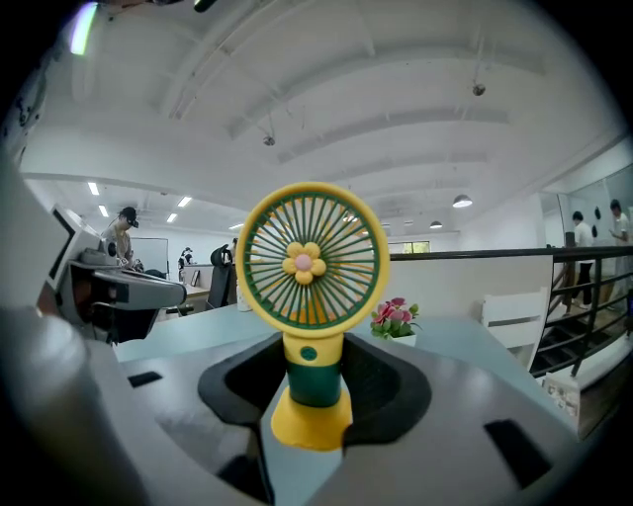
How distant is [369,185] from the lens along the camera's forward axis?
4.447 m

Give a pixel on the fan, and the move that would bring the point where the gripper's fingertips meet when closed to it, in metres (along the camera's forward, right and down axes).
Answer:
[310,261], offset (-0.037, 0.004, -0.051)

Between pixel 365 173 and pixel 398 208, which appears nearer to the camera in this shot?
pixel 365 173

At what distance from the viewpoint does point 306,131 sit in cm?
261.4

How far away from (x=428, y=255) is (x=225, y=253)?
1259 mm

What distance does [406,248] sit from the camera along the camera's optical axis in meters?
5.389

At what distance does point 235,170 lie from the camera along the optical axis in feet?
8.019

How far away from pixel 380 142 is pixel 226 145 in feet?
10.879

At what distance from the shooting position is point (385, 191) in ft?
15.308

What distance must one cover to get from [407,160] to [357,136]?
5.536 feet

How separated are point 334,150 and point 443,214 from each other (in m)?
4.785

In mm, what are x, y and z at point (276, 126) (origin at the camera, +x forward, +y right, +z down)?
(2330, -805, -2604)

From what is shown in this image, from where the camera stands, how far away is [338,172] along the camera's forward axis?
4.019 meters

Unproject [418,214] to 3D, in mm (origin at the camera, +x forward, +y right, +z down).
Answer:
(5121, 4059, -1669)

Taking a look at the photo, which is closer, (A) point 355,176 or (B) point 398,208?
(A) point 355,176

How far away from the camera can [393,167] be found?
346.8 centimetres

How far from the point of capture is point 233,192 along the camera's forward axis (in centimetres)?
245.8

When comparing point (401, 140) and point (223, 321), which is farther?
point (401, 140)
